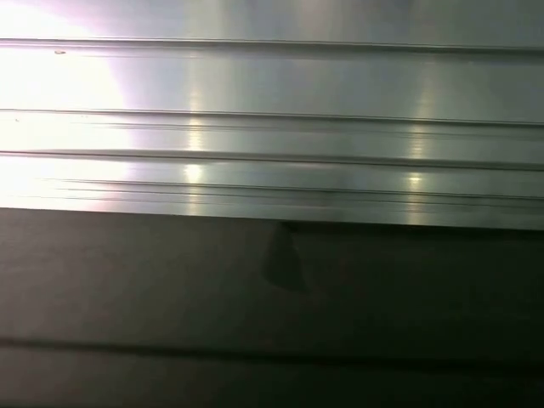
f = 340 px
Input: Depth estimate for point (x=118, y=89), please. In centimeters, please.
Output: 18.7cm
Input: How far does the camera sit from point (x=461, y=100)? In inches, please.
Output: 7.0in
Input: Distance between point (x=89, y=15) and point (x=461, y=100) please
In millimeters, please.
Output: 207mm
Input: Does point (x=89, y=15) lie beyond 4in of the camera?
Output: Yep
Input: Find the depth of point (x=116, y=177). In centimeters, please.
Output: 21.5cm
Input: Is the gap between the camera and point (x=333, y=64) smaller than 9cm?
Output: Nope
